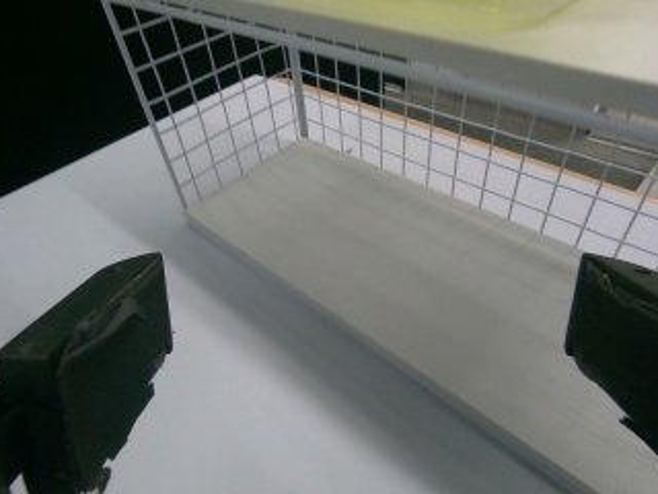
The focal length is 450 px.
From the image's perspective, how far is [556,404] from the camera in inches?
9.48

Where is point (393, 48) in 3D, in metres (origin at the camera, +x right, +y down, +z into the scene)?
(0.022, -0.067, 0.151)

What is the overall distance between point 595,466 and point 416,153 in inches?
12.40

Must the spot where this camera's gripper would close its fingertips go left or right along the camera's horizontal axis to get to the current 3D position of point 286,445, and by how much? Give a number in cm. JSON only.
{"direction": "left", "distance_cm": 3.3}

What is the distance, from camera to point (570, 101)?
4.87 inches

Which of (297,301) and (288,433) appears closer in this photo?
(288,433)

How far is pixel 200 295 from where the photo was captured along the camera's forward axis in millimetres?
342

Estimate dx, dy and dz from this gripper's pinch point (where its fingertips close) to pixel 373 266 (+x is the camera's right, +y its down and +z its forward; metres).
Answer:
(0.024, 0.008, 0.214)

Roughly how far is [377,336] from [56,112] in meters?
0.876

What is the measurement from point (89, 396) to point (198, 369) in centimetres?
24.4

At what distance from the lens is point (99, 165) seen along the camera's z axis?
493 mm

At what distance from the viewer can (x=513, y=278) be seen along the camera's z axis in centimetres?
30.6

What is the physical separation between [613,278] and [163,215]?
0.395 meters

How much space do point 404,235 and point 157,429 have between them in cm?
21.5

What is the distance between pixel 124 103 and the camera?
84.8 cm

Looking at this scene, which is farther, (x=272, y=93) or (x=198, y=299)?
(x=272, y=93)

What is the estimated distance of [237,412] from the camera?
0.273 m

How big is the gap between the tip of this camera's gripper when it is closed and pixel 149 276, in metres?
0.051

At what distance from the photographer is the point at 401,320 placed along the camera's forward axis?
0.289 m

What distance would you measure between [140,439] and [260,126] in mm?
358

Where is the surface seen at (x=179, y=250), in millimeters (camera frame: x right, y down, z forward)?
(-127, 3, 380)

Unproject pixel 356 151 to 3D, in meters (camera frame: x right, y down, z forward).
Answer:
(0.028, -0.098, 0.458)

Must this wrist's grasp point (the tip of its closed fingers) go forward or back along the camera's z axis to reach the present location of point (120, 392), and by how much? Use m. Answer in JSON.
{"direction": "back", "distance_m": 0.039}

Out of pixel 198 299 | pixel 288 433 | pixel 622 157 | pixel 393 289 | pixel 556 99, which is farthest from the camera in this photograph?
pixel 622 157

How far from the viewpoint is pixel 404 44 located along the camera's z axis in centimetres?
14.7

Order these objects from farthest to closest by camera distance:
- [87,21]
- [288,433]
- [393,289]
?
1. [87,21]
2. [393,289]
3. [288,433]

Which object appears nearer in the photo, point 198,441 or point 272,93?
point 198,441
